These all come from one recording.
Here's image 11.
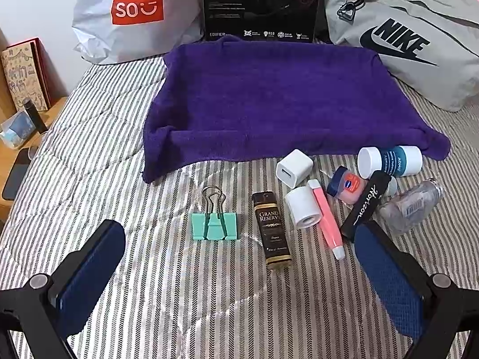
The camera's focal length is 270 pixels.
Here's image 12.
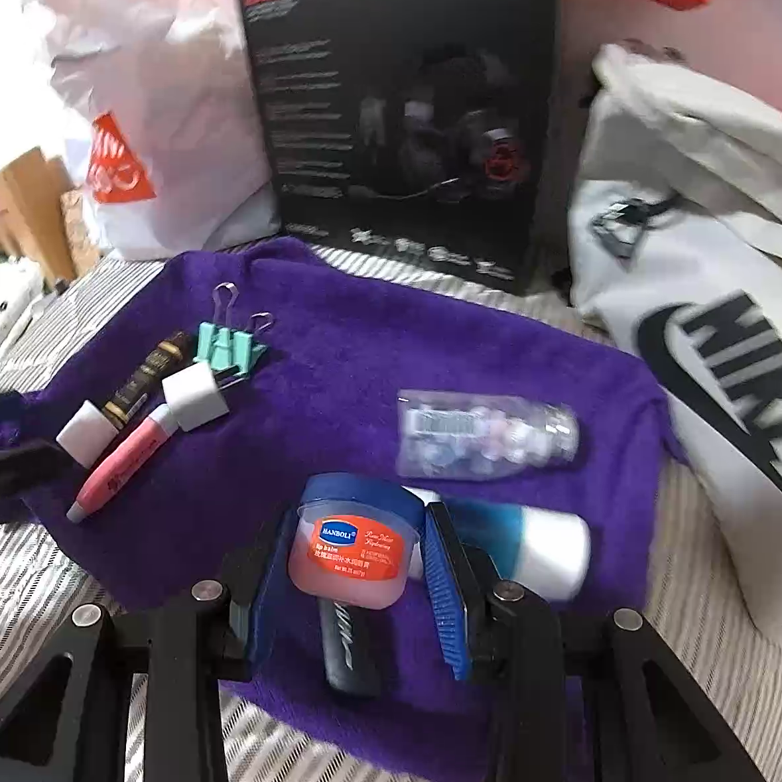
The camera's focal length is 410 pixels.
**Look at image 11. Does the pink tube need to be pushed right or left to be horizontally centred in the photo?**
Left.

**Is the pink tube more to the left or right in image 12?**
Left.

